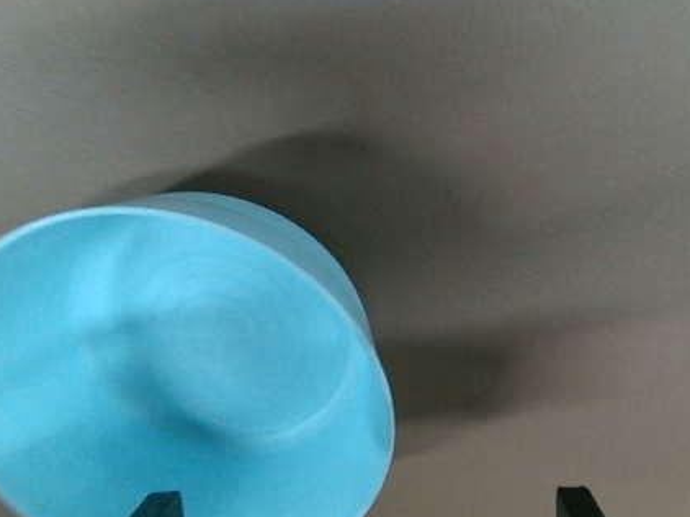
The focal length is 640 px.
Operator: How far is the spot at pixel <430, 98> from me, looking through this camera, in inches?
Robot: 6.9 in
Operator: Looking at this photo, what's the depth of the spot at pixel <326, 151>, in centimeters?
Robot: 18.5 cm
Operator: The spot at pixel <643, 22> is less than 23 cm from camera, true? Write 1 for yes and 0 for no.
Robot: 1
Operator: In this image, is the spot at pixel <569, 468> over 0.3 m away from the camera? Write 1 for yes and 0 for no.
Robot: 0
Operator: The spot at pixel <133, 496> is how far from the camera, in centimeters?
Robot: 21.3 cm
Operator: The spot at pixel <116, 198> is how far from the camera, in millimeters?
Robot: 202 mm
